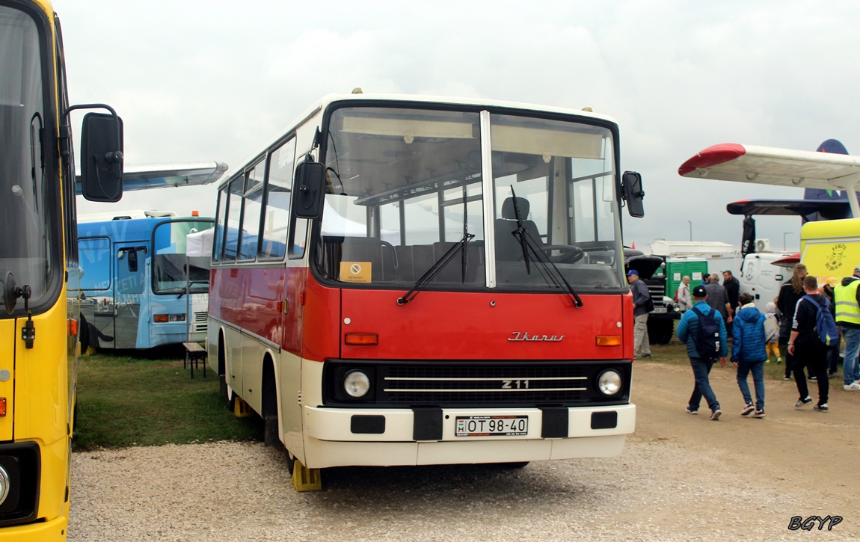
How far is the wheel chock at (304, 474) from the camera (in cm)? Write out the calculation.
Edge pixels: (298, 460), (298, 491)
True size ~ 24.7 cm
Size in pixels = 491 - 460 = 31 px
Focal length ~ 870 px
Distance from the camera = focal length * true size / size in pixels = 870 * 24.7 / 31 = 693.2 cm
